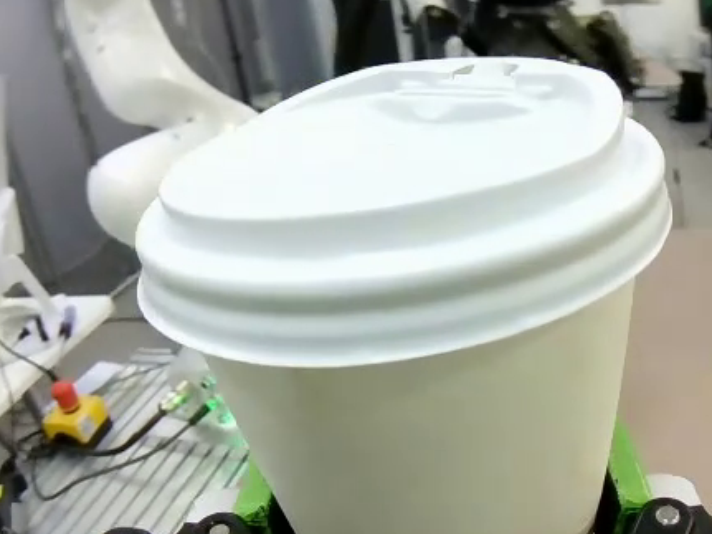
Operator: What's the as-the-crow-flies distance from point (x=109, y=281) to point (x=398, y=490) (millimeters)?
Robot: 3799 mm
Operator: What's the as-the-crow-flies distance from point (x=441, y=9) to point (x=113, y=171) (millimeters)?
Robot: 451 mm
Operator: What's the as-the-crow-flies distance from point (x=663, y=300) to point (x=96, y=35) (millimeters)?
Robot: 713 mm
Operator: At what distance from the camera does point (x=398, y=490) appear (millimeters)?
Robot: 79 mm
Operator: In this picture, how far from the camera is point (x=663, y=300) (millimeters)?
Robot: 602 mm
Operator: How far into the scene is point (x=702, y=114), counting from the camera (millimeters)?
Robot: 4397 mm
